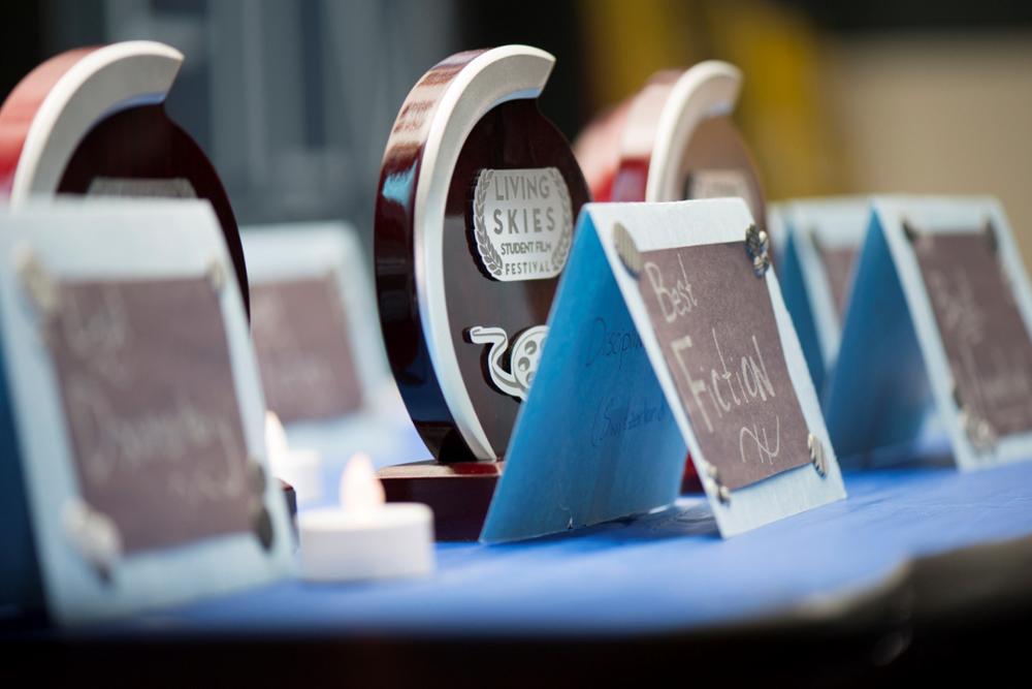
Question: how much behind the tea light candle at column 365, row 533 is the trophy base at column 446, row 493
Answer: 10.3 cm

Question: What depth does the camera see the blue tent card at column 665, row 379 at?
Answer: 71.8 cm

Question: Measure the tea light candle at column 365, row 533 to the blue tent card at column 665, row 379, straight line.
Answer: 11.7 cm

Question: distance point column 421, row 206 and the white trim on trophy at column 431, row 204
Answer: 0.5 cm

Question: How far into the scene is the wooden trophy at column 470, row 269, counting from the camera?
Answer: 78.5 cm

Question: From the camera, how far is the white trim on trophy at column 431, row 204?
Answer: 76.5 cm

Question: Ranking point column 903, row 250 and point column 101, row 268 by distance from the camera, which comes out farther?
Answer: point column 903, row 250

